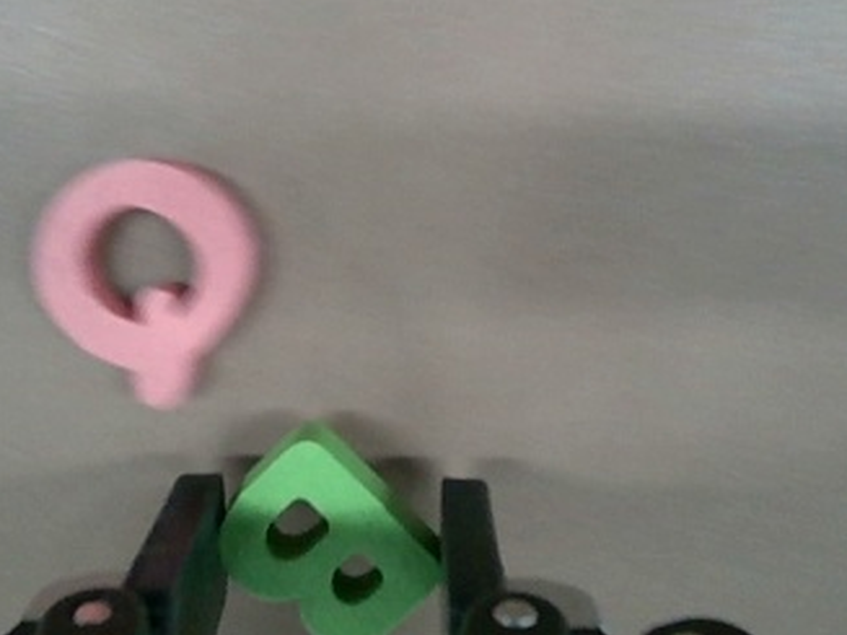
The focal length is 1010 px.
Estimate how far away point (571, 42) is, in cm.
16.1
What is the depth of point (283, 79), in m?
0.161
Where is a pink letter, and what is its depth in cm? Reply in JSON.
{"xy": [156, 335], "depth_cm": 15.7}
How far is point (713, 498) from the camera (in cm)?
17.0
